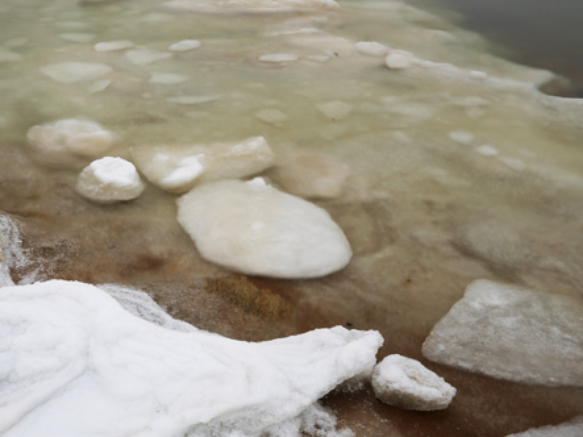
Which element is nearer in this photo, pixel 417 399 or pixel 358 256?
pixel 417 399

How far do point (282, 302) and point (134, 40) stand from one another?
3.48 m

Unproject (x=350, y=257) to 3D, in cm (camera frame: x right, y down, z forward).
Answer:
(23, 15, 230)

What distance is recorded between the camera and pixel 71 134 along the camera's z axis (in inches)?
118

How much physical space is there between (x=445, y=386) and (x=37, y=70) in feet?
11.7

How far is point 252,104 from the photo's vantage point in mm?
3576

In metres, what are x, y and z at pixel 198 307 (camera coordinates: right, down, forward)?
(-0.34, 0.31, 1.99)

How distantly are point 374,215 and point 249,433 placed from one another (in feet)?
4.36

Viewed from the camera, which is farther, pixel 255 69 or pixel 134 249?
pixel 255 69

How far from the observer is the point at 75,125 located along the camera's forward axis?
3108 mm

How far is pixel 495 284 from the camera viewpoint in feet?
7.27

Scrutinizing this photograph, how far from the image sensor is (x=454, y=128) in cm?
345

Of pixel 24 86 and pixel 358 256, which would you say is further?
pixel 24 86

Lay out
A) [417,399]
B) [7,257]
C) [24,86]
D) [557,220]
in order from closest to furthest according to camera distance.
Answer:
1. [417,399]
2. [7,257]
3. [557,220]
4. [24,86]

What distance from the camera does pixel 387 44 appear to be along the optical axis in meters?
4.99

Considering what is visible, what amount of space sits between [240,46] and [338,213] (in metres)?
2.61

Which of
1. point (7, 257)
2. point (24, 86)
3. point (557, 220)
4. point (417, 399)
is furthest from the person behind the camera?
point (24, 86)

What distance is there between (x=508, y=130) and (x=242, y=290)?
216 cm

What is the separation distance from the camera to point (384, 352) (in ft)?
6.26

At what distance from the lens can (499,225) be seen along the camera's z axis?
2575 mm

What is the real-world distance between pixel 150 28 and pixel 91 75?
1381 millimetres

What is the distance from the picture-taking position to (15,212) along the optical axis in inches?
92.8

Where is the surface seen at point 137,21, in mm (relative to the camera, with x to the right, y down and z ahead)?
(-1502, -1912, 5203)
